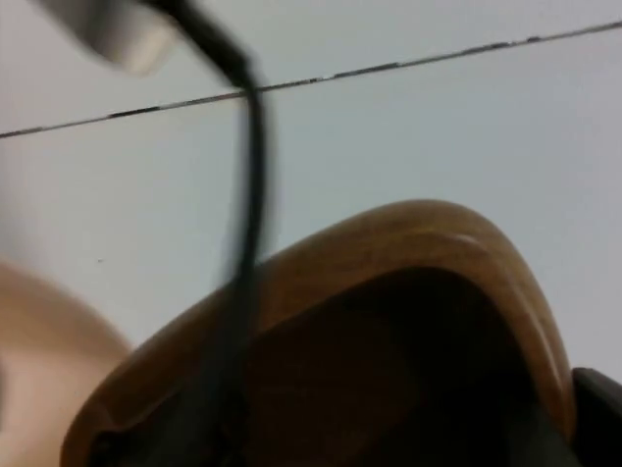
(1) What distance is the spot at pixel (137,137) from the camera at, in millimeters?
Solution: 438 mm.
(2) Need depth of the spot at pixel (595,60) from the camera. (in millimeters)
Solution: About 341 mm from the camera.
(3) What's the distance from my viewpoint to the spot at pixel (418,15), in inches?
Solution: The camera is 14.3 in from the spot at pixel (418,15).
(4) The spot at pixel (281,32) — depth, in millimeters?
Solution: It's 387 mm away.
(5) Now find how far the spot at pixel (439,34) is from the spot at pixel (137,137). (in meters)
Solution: About 0.221 m apart.
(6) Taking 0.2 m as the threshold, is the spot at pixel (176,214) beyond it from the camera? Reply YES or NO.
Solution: YES.
